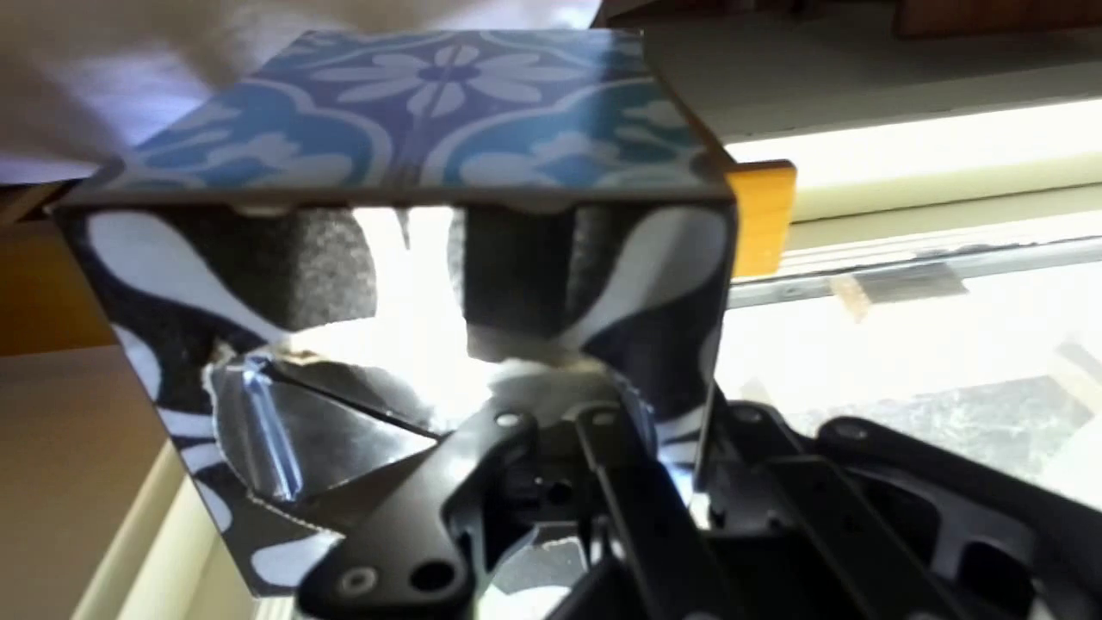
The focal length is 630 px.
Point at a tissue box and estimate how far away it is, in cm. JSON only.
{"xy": [442, 182], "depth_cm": 10.3}
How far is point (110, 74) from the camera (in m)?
0.364
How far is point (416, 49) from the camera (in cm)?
17.9
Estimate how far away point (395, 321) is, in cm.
11.5
